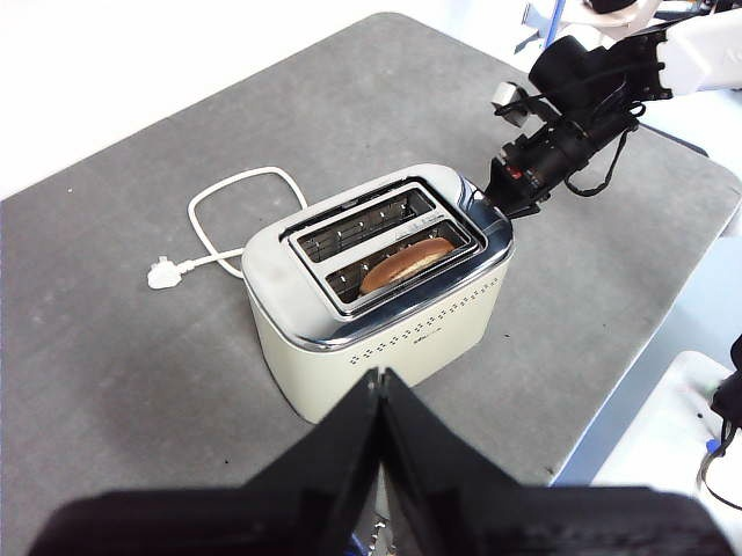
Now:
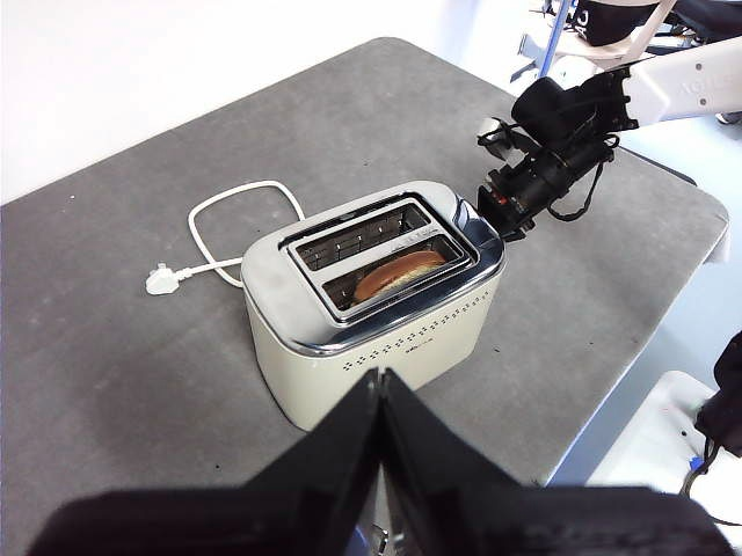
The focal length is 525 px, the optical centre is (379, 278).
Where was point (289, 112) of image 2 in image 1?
[287, 95]
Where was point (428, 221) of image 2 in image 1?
[433, 206]
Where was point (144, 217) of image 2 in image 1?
[143, 209]
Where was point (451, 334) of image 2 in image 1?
[460, 322]
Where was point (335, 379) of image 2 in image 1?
[342, 373]
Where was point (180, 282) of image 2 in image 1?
[182, 275]
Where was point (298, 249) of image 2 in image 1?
[299, 240]
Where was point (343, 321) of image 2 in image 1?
[348, 314]
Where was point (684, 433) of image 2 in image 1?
[700, 415]
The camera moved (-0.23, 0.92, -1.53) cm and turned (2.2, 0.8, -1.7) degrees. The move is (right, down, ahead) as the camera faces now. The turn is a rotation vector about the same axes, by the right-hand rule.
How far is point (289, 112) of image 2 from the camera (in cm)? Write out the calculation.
Match in image 1: (287, 95)
Lens distortion: small
Without the rotation = (287, 95) rotated by (-2.2, -0.8, 1.7) degrees = (286, 114)
Disparity in x = 286 − 289 = -3 px, too small to triangulate
Depth by eye ≈ 94.6 cm
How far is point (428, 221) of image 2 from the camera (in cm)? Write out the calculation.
Match in image 1: (433, 206)
Lens distortion: small
Without the rotation = (433, 206) rotated by (-2.2, -0.8, 1.7) degrees = (427, 228)
Disparity in y = 228 − 221 = 7 px, too small to triangulate
Depth by eye ≈ 54.1 cm
